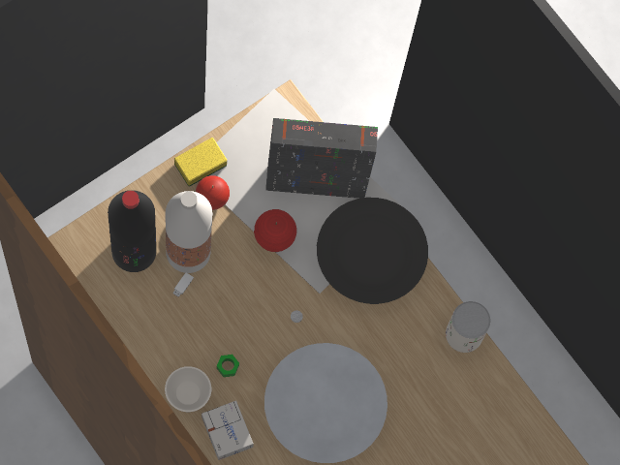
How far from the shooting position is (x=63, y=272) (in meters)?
3.441

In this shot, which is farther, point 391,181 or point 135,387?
point 391,181

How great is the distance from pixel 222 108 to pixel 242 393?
1.198 meters

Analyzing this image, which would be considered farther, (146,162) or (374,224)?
(146,162)

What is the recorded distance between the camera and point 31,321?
423.7cm

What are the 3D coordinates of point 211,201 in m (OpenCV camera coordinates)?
(-0.193, -0.060, 4.002)

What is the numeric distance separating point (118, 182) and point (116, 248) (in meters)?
1.005

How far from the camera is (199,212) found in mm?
3764

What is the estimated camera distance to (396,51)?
16.543 ft

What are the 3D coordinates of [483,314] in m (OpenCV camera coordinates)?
(0.333, 0.157, 3.905)

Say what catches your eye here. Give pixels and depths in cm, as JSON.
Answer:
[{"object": "box", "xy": [227, 430], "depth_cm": 388.2}, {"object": "can", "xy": [468, 326], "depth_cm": 389.5}]

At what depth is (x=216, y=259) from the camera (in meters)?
4.023

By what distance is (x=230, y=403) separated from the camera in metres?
3.899

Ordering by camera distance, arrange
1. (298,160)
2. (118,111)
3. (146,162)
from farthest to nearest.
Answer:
(146,162)
(118,111)
(298,160)

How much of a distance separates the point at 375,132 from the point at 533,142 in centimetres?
51.8

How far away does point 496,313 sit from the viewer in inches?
190.61

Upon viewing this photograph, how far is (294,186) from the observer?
403.8cm

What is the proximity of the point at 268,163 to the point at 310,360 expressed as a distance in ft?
1.284
